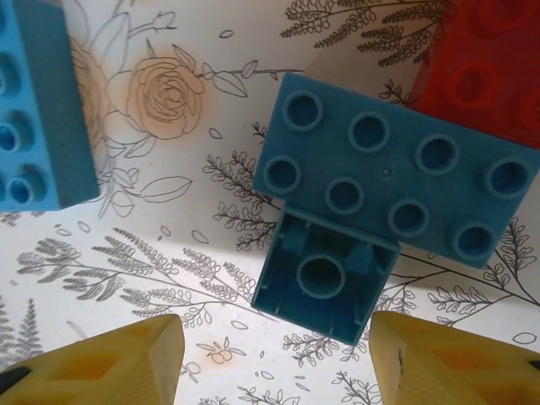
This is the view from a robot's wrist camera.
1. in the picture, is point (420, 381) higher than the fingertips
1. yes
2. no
2. no
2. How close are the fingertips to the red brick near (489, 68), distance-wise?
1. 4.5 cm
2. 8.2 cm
2. 8.2 cm
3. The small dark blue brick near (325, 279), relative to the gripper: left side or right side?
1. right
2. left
1. right
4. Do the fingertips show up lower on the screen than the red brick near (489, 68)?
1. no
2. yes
2. yes
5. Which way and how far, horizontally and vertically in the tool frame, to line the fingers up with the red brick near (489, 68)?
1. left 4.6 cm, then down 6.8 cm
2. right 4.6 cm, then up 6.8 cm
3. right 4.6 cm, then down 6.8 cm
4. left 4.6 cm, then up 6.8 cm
2. right 4.6 cm, then up 6.8 cm
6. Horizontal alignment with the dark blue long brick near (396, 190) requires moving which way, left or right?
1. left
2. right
2. right
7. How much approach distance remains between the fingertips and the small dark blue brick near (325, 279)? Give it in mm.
5 mm
